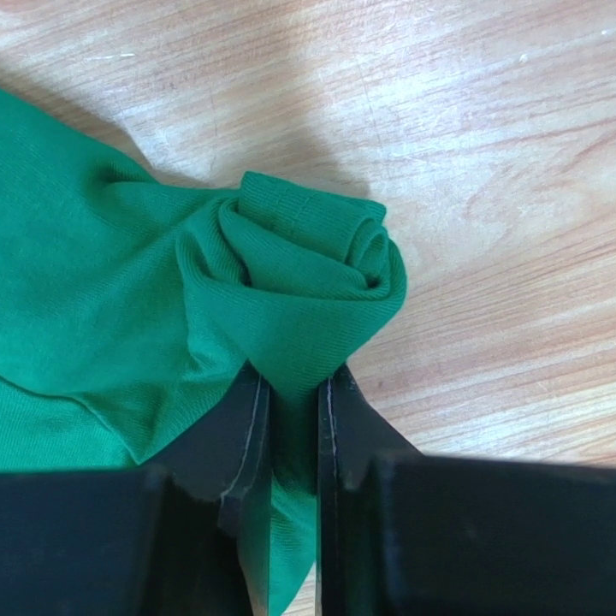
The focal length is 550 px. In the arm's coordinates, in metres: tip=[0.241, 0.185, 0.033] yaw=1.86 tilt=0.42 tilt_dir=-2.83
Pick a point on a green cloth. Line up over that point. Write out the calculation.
Green cloth: at (20, 302)
Going straight down, the gripper lands at: (291, 331)
Offset right in the image ≈ -0.073 m
Offset up in the image ≈ 0.018 m
Image right, in the arm's axes = (cos(yaw), sin(yaw)) = (cos(1.86), sin(1.86)) = (-0.285, 0.958)
Image up, in the arm's axes = (-sin(yaw), cos(yaw)) = (-0.958, -0.285)
Move = offset right × image right + offset up × image up = -0.073 × (-0.285, 0.958) + 0.018 × (-0.958, -0.285) = (0.004, -0.075) m
Target = tip + move = (0.241, 0.185) + (0.004, -0.075) = (0.245, 0.110) m
Length of the move = √(0.004² + (-0.075)²) = 0.075 m
Lined up before the move (within 0.02 m)? 0.075 ≥ 0.02, so no
